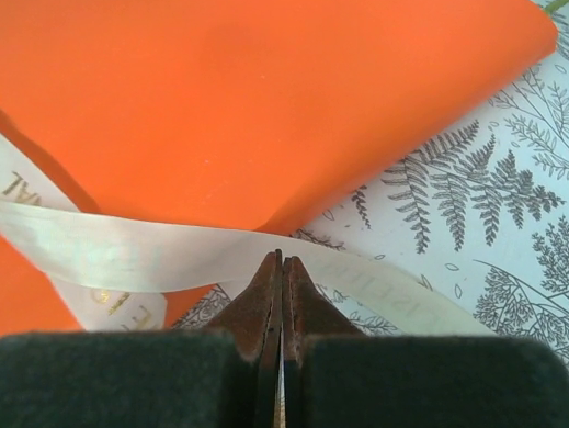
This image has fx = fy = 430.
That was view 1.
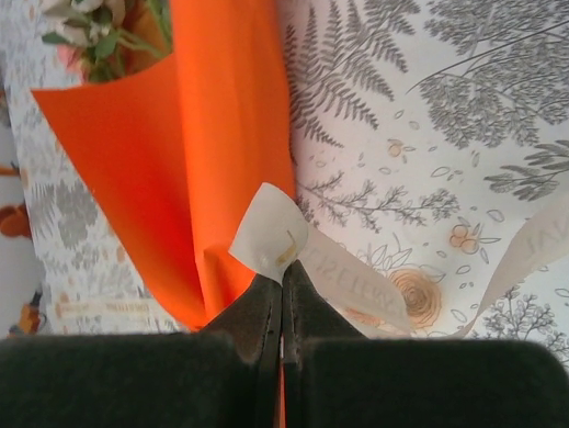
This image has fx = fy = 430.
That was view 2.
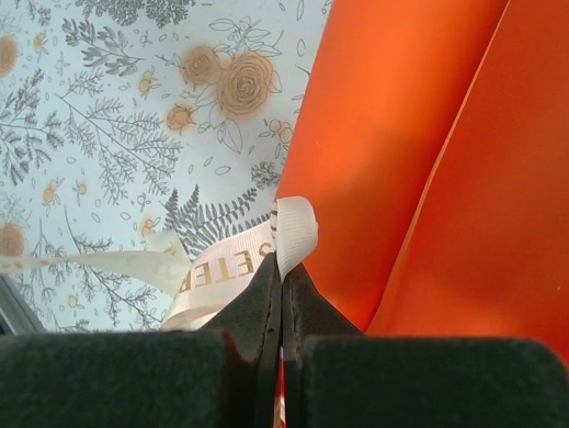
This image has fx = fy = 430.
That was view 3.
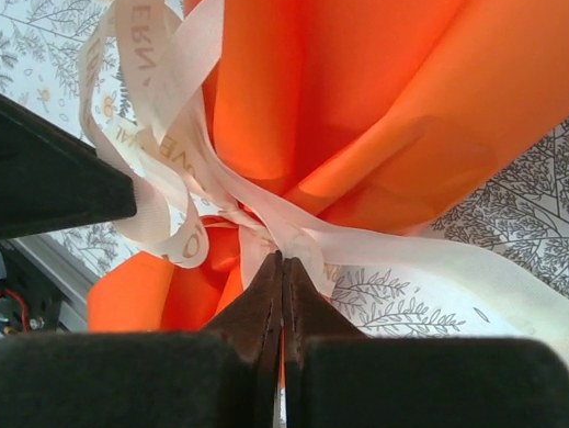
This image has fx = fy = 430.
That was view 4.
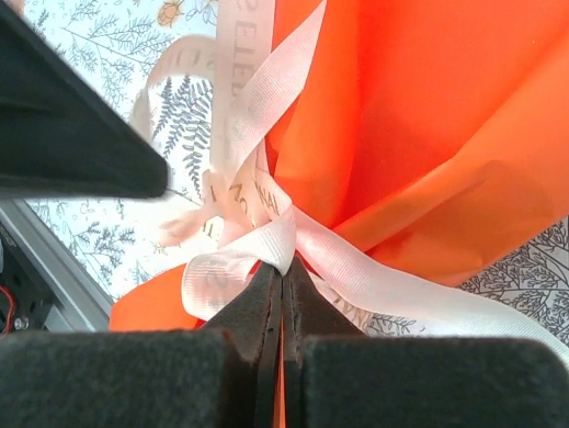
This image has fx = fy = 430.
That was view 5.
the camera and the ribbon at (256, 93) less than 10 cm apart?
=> No.
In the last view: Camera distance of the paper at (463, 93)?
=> The paper at (463, 93) is at a depth of 15.9 cm.
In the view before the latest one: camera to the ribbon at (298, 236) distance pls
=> Relative to the camera, the ribbon at (298, 236) sits at a depth of 16.5 cm.
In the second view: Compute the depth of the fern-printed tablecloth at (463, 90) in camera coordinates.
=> The depth of the fern-printed tablecloth at (463, 90) is 23.2 cm.
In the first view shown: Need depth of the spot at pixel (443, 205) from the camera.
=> In camera coordinates, the spot at pixel (443, 205) has a depth of 22.9 cm.
